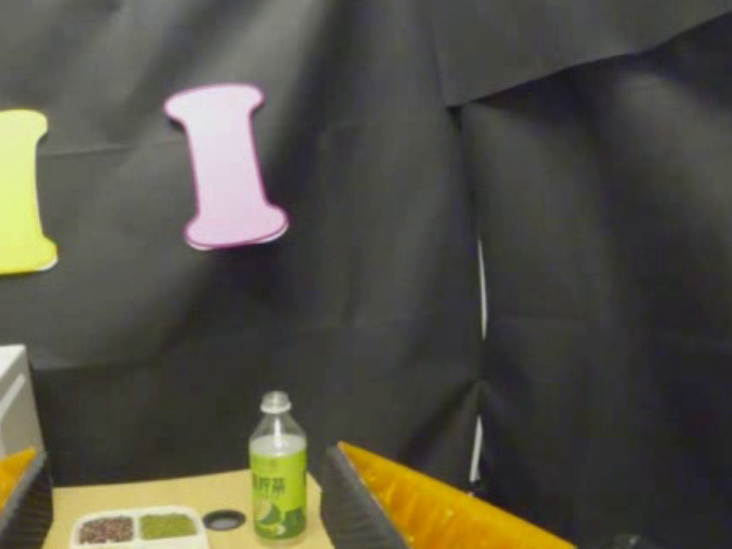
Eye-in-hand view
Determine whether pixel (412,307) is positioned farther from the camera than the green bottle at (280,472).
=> Yep.
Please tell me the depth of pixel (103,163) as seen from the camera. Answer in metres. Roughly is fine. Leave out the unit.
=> 0.74
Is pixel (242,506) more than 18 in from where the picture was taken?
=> Yep.
